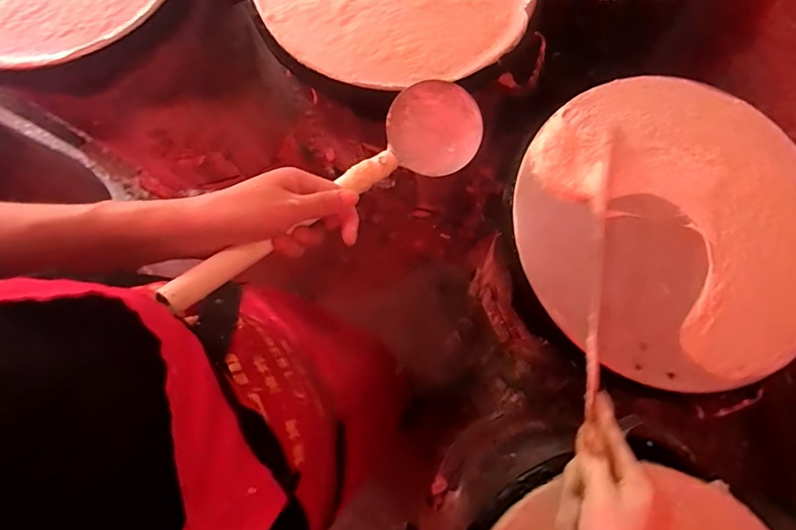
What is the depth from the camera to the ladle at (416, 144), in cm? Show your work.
Edge pixels: (155, 294), (483, 121)
Real size across the line of sight ≈ 31.6 cm
Apparent size = √((483 - 155)² + (294 - 121)²) = 371 px
Focal length ≈ 480 px
Depth = focal length · real size / apparent size = 480 · 31.6 / 371 = 40.9 cm
